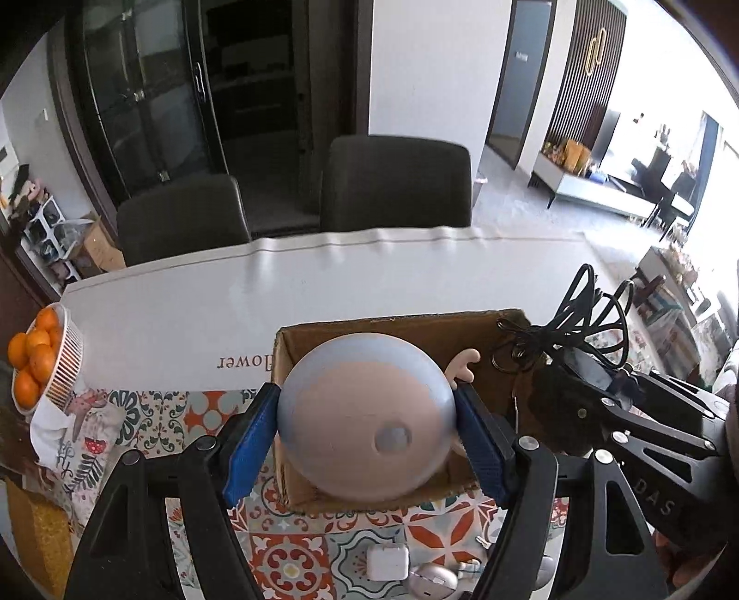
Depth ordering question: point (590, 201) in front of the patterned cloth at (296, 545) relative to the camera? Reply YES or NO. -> NO
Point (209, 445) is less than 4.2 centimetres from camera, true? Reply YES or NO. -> NO
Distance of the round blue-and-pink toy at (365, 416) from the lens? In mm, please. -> Roughly 89 millimetres
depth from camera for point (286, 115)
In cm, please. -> Roughly 239.5 centimetres
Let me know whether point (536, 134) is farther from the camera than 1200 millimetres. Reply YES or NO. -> YES
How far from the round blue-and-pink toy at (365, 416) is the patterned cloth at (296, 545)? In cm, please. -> Roughly 28.9 centimetres
